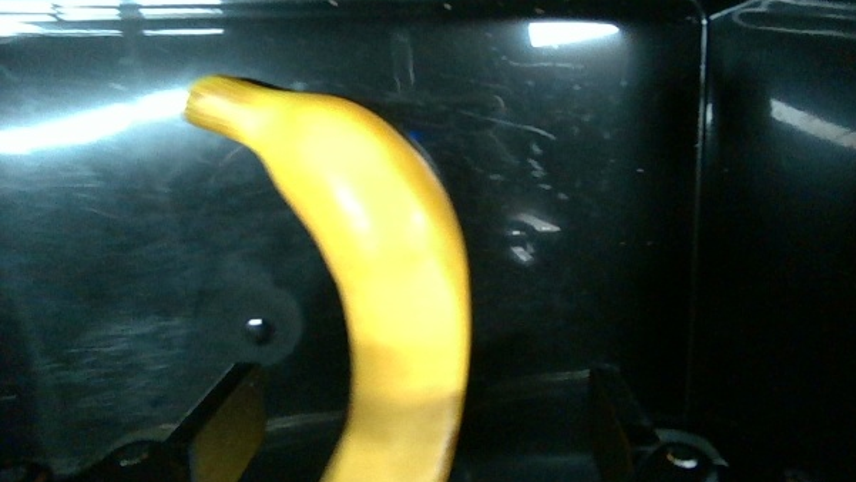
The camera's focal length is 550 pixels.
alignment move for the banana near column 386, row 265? Just 0.9cm left and 4.4cm up.
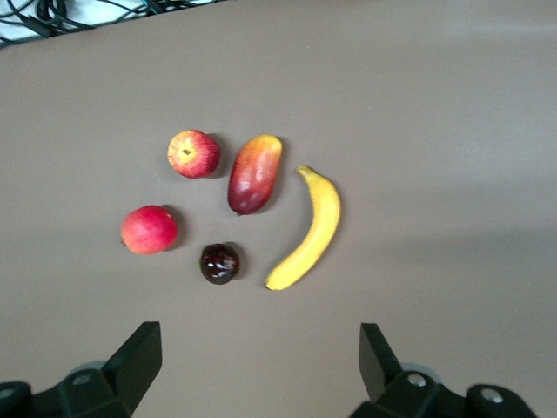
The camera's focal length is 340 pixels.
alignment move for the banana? Just 5.2cm right and 0.8cm up.
